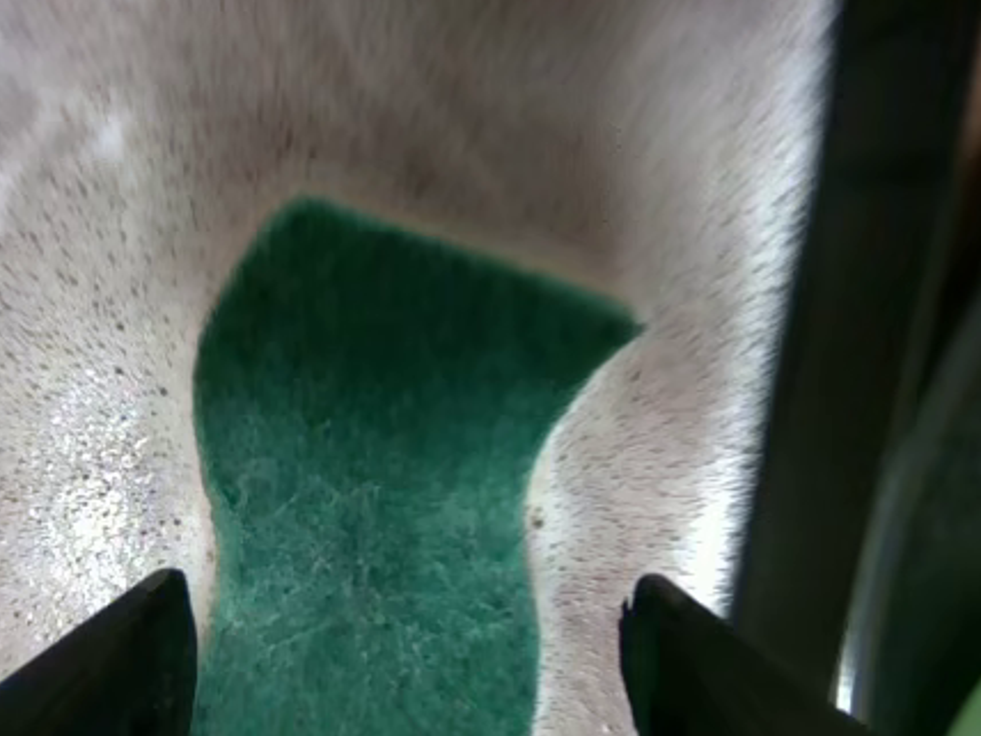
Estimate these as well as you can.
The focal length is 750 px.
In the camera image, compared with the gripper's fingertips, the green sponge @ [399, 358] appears higher.
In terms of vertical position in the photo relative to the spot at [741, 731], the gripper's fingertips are further up.
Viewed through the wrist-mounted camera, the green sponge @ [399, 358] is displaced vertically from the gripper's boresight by 1.4 centimetres up.
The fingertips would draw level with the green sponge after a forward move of 4.5 centimetres.
